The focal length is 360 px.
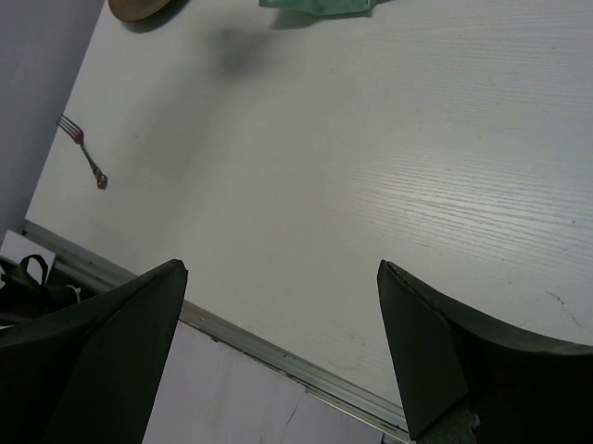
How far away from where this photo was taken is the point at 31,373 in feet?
0.205

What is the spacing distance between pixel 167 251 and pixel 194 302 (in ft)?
0.301

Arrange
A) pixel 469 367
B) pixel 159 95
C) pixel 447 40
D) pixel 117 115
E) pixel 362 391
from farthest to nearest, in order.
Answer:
pixel 117 115, pixel 159 95, pixel 447 40, pixel 362 391, pixel 469 367

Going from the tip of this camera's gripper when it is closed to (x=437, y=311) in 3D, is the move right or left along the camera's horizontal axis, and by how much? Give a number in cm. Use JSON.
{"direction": "right", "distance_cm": 4.2}

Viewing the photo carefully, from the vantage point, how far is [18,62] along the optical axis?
2.282ft

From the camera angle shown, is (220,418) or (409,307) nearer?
(409,307)

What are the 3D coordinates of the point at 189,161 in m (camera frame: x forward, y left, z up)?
(0.537, 0.159, 0.098)

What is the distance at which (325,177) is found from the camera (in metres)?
0.427

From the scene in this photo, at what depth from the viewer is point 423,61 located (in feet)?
1.308

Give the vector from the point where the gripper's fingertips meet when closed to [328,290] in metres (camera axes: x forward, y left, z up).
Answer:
(0.249, -0.041, -0.053)

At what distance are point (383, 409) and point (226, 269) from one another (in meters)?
0.243

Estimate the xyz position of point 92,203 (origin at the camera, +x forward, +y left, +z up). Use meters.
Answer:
(0.631, 0.359, 0.043)

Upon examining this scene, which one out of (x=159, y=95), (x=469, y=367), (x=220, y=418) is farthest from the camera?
(x=159, y=95)

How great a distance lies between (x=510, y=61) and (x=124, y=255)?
0.565m

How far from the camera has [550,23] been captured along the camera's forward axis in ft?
1.138

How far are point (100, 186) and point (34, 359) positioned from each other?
64.4cm

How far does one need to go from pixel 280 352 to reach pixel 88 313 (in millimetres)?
347

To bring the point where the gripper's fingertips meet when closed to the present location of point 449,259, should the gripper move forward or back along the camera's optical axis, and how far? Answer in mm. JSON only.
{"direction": "forward", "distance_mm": 198}

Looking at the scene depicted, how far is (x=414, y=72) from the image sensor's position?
1.316 feet

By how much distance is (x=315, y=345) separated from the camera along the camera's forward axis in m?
0.393

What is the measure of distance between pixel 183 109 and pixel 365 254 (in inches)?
14.65

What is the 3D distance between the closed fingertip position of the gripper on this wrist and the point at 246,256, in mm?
313

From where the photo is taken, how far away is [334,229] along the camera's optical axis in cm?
40.9

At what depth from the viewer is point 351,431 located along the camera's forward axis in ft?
1.171

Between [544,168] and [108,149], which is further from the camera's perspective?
[108,149]

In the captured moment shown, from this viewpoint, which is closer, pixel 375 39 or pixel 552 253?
pixel 552 253

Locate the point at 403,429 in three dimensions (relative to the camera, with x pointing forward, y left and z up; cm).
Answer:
(33.7, -10.0, -19.0)
